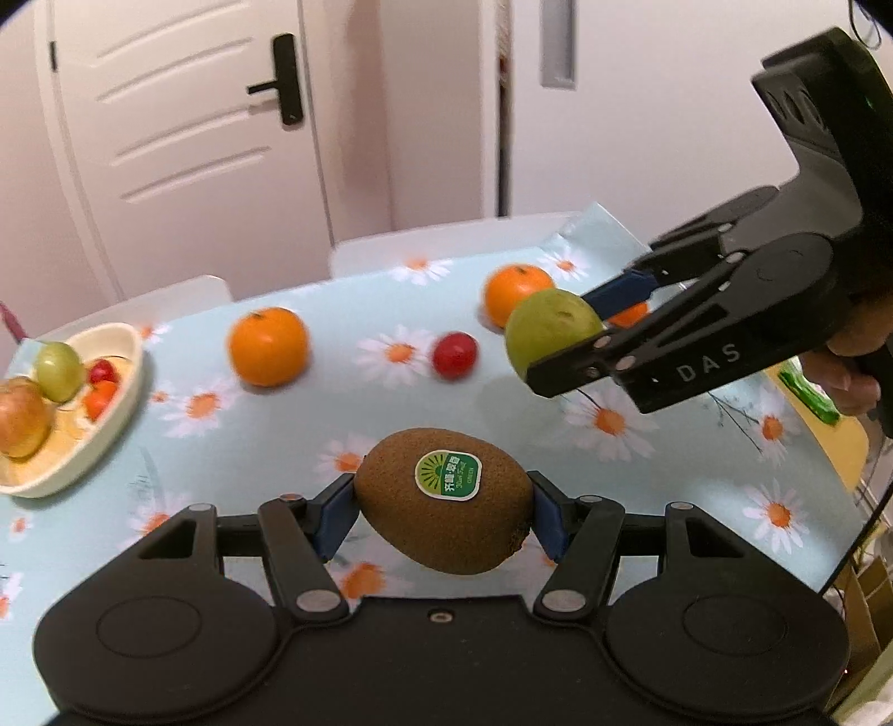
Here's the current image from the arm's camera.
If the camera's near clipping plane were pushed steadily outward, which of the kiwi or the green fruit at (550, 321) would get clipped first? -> The kiwi
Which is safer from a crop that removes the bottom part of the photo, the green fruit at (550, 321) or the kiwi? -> The green fruit
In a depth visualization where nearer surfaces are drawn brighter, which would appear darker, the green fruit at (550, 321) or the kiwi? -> The green fruit
